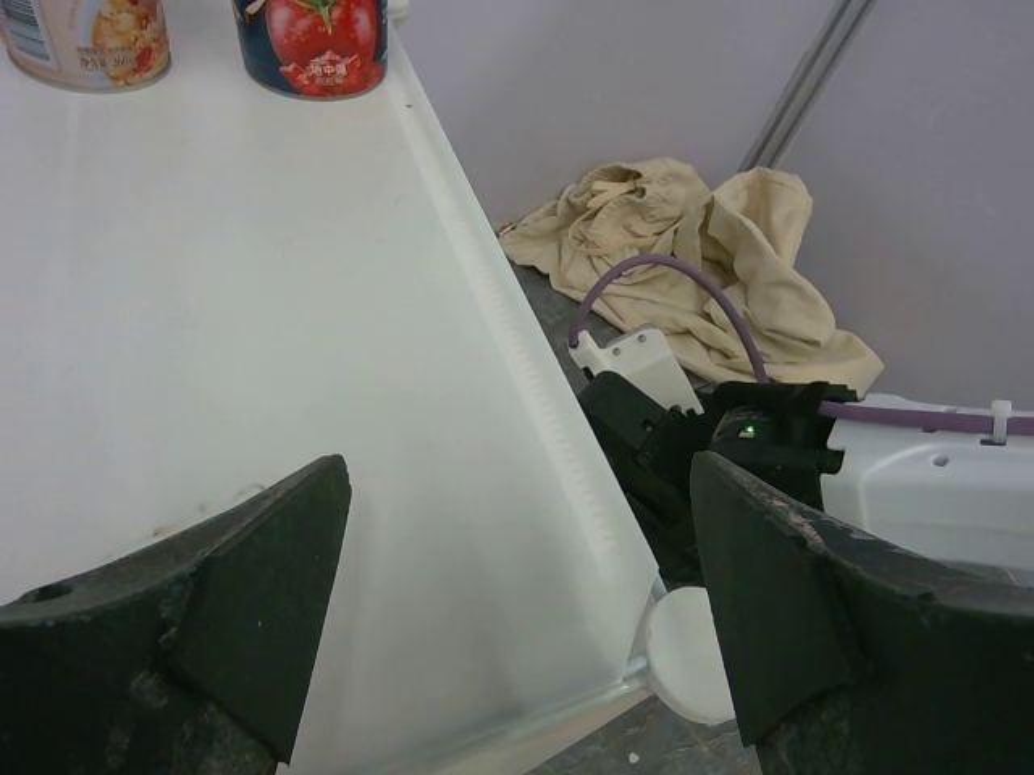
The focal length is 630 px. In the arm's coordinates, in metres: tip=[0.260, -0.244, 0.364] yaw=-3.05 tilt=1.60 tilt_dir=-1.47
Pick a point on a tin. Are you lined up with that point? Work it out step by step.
Tin: at (76, 44)
Where the gripper would land if lowered vertically: (477, 551)
Gap right in the image ≈ -0.184 m
Gap up in the image ≈ 0.195 m
Image right, in the arm's axes = (cos(yaw), sin(yaw)) = (cos(-3.05), sin(-3.05)) = (-0.996, -0.091)
Image up, in the arm's axes = (-sin(yaw), cos(yaw)) = (0.091, -0.996)
Move = gap right * image right + gap up * image up = -0.184 * (-0.996, -0.091) + 0.195 * (0.091, -0.996) = (0.201, -0.177) m
New position = tip + move = (0.260, -0.244) + (0.201, -0.177) = (0.461, -0.421) m
Distance to move = sqrt(0.201^2 + (-0.177)^2) = 0.268 m
Lined up (within 0.02 m)? 0.268 >= 0.02, so no
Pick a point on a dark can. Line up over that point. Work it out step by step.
Dark can: at (320, 49)
Where the gripper would land if lowered vertically: (477, 551)
Gap right in the image ≈ -0.092 m
Gap up in the image ≈ 0.225 m
Image right, in the arm's axes = (cos(yaw), sin(yaw)) = (cos(-3.05), sin(-3.05)) = (-0.996, -0.091)
Image up, in the arm's axes = (-sin(yaw), cos(yaw)) = (0.091, -0.996)
Move = gap right * image right + gap up * image up = -0.092 * (-0.996, -0.091) + 0.225 * (0.091, -0.996) = (0.112, -0.216) m
New position = tip + move = (0.260, -0.244) + (0.112, -0.216) = (0.372, -0.460) m
Distance to move = sqrt(0.112^2 + (-0.216)^2) = 0.243 m
Lined up before the move (within 0.02 m)? 0.243 >= 0.02, so no
